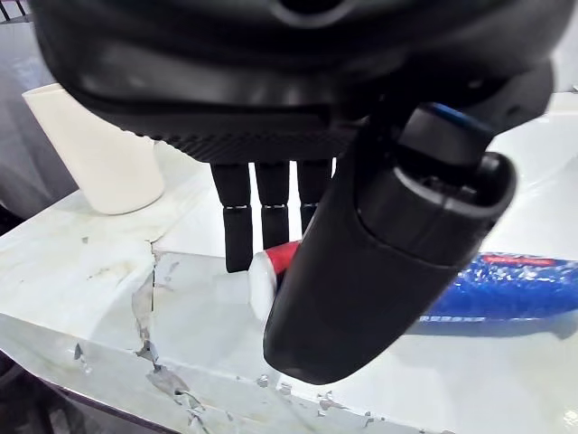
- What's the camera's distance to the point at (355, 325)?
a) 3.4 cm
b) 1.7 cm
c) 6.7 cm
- c
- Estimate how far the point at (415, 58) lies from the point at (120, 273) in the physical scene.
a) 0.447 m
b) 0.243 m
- b
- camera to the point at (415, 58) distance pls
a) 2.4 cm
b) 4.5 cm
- b
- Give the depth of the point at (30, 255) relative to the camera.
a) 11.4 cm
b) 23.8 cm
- b
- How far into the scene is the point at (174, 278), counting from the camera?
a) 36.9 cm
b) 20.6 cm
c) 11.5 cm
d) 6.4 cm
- b
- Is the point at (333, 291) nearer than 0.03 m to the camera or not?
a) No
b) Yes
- a
